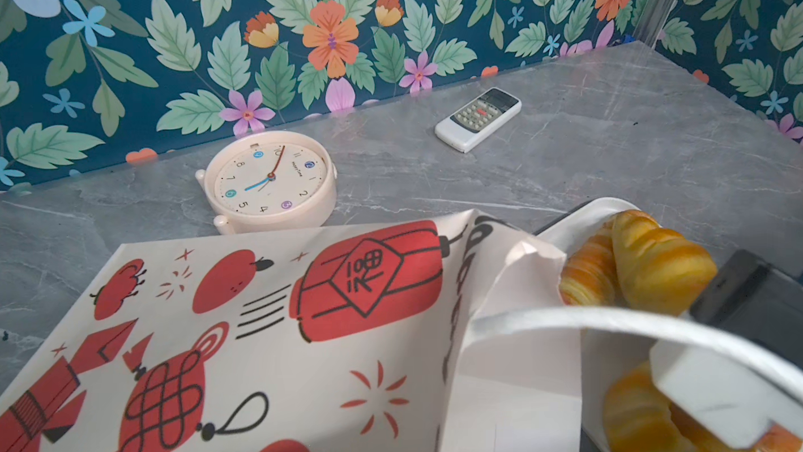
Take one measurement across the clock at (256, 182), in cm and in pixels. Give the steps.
Real size ≈ 12.7 cm
Edges: (202, 187), (336, 175)
Size in the image = sqrt((336 - 202)^2 + (187 - 175)^2) = 135 px
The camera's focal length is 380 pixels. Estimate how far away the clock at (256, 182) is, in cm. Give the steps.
Distance from the camera = focal length * real size / size in the image = 380 * 12.7 / 135 = 35.7 cm
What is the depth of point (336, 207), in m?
0.411
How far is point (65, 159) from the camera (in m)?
0.425
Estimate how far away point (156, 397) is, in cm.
16.8
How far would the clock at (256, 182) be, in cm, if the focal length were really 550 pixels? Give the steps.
Distance from the camera = focal length * real size / size in the image = 550 * 12.7 / 135 = 51.7 cm
